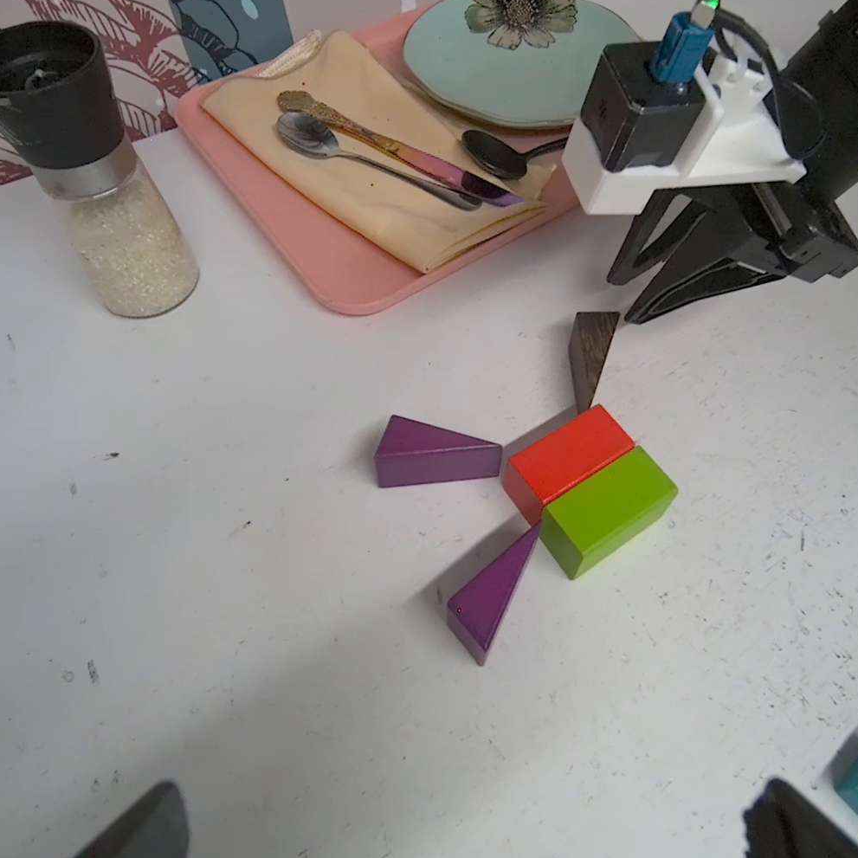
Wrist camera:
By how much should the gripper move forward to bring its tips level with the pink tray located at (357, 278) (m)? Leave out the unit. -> 0.330
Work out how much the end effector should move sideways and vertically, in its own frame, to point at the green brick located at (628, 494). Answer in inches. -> 3.1 right, then 1.8 down
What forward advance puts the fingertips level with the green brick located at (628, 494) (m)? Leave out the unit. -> 0.183
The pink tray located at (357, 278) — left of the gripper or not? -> Yes.
